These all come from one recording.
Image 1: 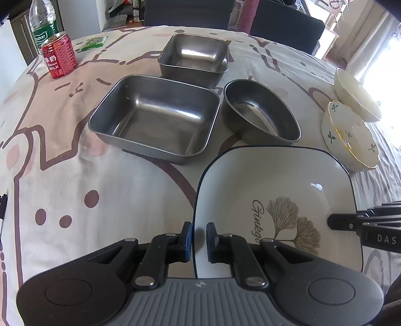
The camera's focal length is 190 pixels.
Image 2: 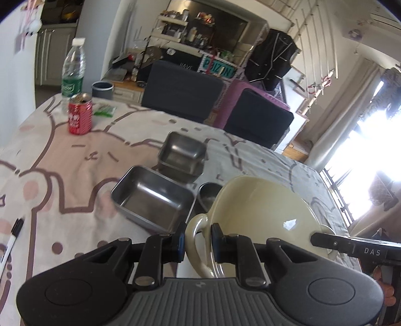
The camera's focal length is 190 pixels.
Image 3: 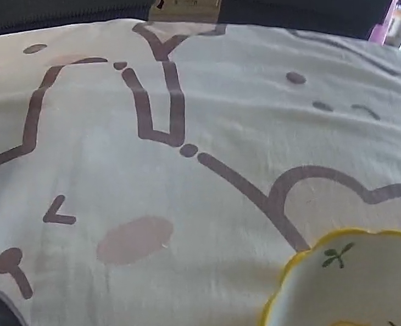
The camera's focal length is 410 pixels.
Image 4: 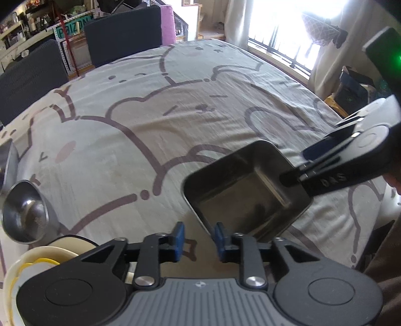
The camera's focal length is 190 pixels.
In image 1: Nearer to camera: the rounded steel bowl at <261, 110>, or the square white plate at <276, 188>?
The square white plate is nearer.
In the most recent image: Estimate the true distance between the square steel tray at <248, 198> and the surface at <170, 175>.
I'd say 10.7 centimeters.
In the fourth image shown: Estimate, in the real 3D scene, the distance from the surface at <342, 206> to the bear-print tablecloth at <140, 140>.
That's roughly 34.5 centimeters.
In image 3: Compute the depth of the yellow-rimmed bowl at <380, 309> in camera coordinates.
Around 21.6 centimeters.
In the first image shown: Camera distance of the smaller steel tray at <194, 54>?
31.1 centimeters.
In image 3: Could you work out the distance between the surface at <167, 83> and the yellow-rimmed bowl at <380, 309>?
approx 25.3 centimeters
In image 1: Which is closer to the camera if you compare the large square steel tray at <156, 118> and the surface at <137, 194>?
The surface at <137, 194>.
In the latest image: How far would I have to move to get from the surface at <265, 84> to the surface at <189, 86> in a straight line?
Straight line: 18.2 centimeters.
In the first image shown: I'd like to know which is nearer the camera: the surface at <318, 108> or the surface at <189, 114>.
The surface at <189, 114>, by the look of it.
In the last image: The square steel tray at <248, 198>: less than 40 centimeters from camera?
yes
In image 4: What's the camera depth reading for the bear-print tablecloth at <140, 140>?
27.5 centimeters.
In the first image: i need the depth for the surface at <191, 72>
23.4 centimeters.
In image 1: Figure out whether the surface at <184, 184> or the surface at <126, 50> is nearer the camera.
The surface at <184, 184> is the nearer one.
